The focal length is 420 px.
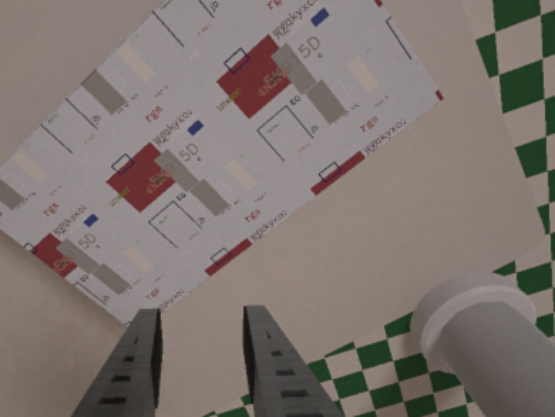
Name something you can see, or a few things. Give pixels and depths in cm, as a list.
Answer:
- box (214, 115): 19.5 cm

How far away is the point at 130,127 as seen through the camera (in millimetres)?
189

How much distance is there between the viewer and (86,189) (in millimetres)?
199

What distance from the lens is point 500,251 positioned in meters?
0.354

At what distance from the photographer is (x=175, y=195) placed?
210mm

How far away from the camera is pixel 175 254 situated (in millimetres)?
225

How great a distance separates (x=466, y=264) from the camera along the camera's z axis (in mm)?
354

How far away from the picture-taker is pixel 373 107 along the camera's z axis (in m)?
0.210

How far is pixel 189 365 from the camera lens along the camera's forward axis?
0.353 meters
